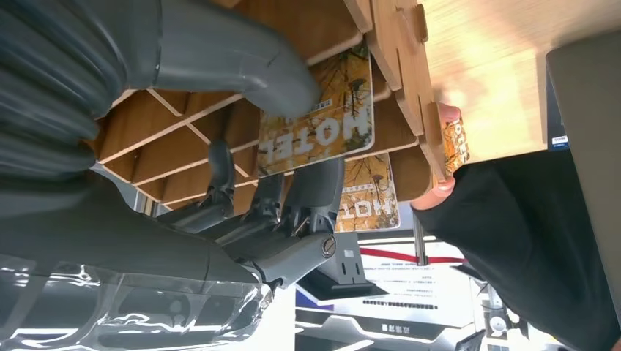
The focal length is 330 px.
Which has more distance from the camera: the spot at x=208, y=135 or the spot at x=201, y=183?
the spot at x=201, y=183
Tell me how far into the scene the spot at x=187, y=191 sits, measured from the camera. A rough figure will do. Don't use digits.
eleven inches
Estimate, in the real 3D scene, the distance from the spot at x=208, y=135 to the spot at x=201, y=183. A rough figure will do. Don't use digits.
three inches
